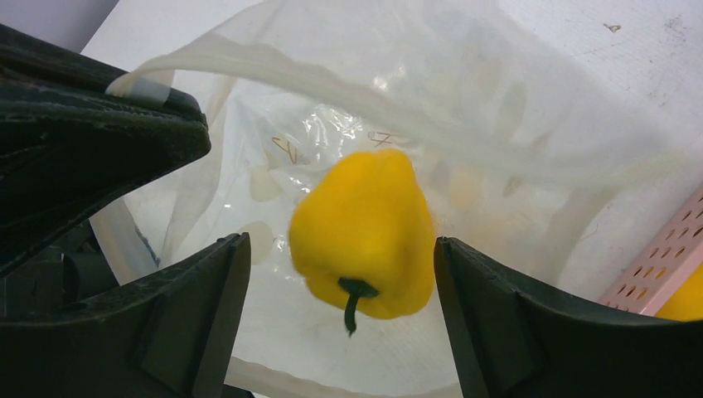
(1) In the image, to move the bag at (x=323, y=80) to the yellow bell pepper at (x=347, y=265), is the direction down or up?
Solution: down
(2) Which lateral direction should the end effector move to line up with the bag at (x=323, y=80)?
Solution: left
(3) in terms of distance from the camera, is the bag at (x=323, y=80) farther or closer than the yellow bell pepper at (x=347, y=265)?
Solution: farther
